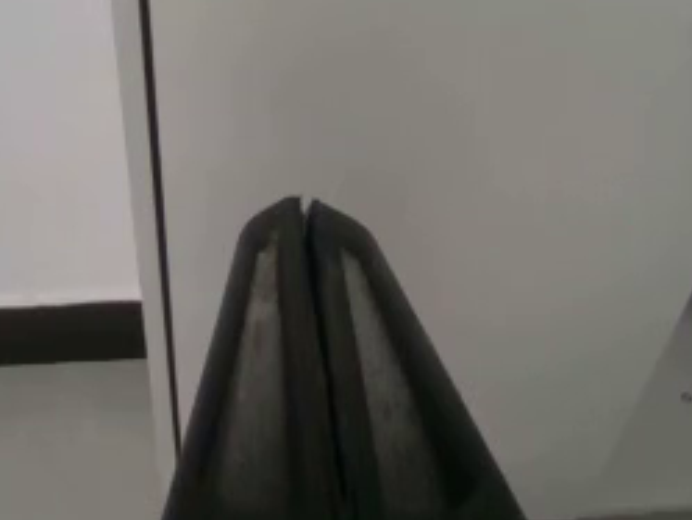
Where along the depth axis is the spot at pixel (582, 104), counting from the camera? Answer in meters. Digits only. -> 0.328
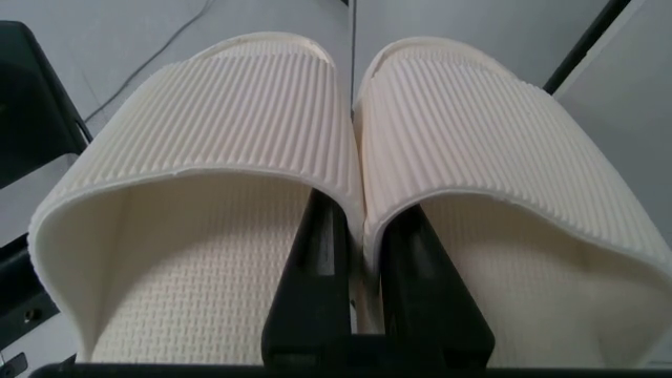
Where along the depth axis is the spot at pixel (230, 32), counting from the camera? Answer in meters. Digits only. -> 0.982
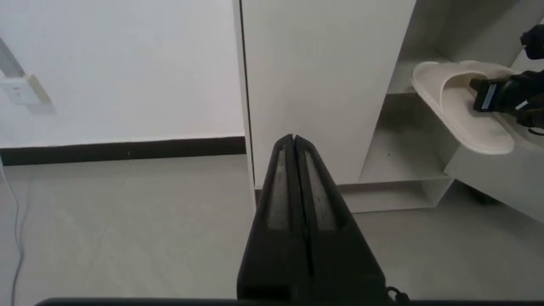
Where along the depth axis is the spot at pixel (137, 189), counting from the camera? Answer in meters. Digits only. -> 0.767
